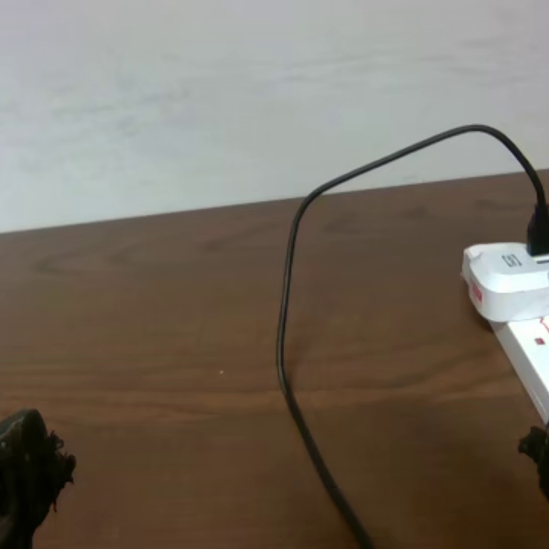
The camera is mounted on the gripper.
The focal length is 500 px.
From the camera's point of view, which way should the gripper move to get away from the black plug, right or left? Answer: left
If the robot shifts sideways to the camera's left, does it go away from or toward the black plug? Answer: away from
